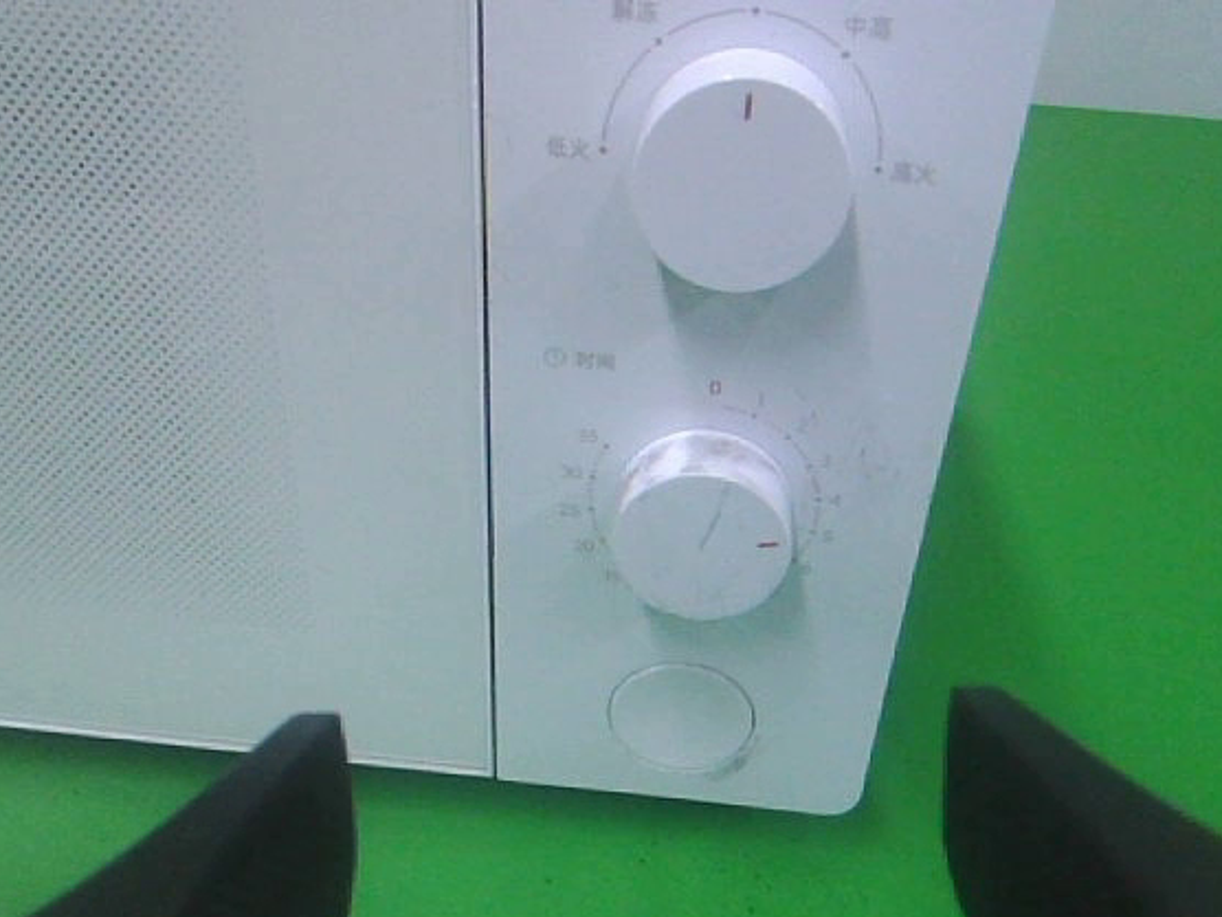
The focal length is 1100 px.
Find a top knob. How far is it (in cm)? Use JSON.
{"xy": [743, 166], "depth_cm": 17.9}
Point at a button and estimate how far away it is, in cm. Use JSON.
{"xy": [684, 717], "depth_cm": 26.7}
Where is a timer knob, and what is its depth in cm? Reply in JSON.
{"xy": [697, 520], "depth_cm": 21.6}
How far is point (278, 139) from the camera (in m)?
0.20
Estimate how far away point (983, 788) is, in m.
0.11
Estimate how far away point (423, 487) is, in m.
0.24
